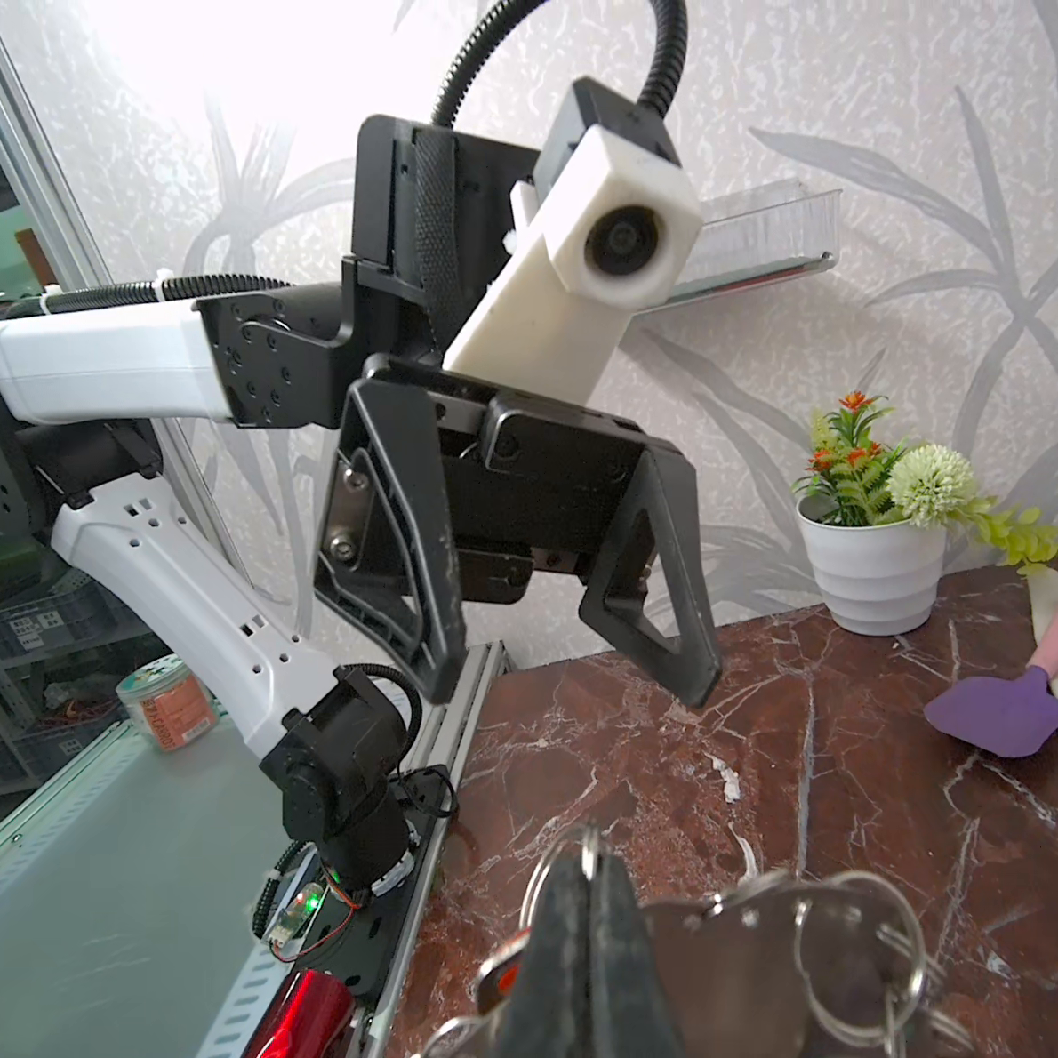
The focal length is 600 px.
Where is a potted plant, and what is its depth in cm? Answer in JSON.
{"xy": [882, 501], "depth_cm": 52.8}
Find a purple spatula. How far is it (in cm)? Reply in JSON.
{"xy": [995, 713], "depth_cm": 43.6}
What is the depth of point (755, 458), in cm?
68.4
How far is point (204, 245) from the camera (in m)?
0.631
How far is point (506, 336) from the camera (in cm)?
18.2
